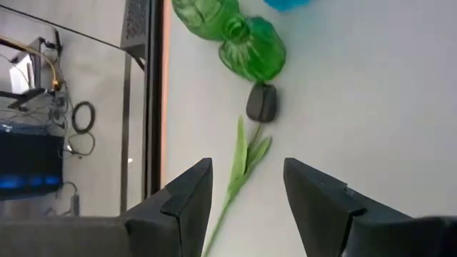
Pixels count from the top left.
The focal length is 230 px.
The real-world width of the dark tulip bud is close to 3 cm.
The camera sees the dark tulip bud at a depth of 26 cm.
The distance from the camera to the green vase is 24 cm.
